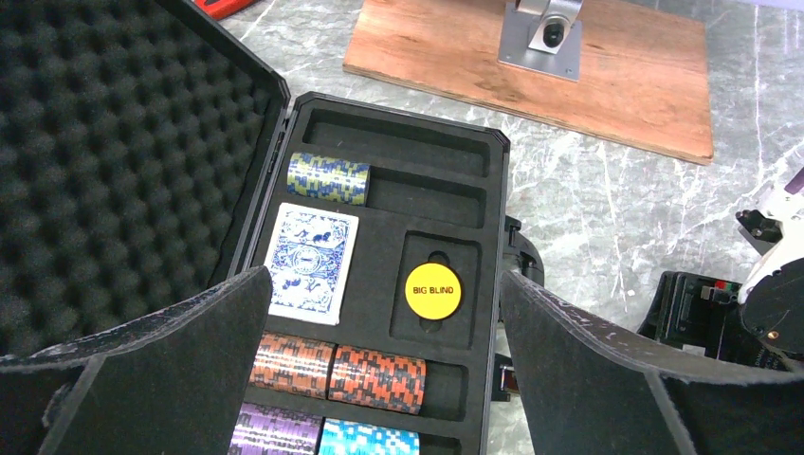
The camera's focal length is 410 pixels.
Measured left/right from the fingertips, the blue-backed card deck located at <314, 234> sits 7 cm left.
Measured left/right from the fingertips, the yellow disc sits 3 cm right.
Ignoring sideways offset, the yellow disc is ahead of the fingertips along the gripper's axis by 10 cm.
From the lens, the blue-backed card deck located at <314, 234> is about 33 cm away.
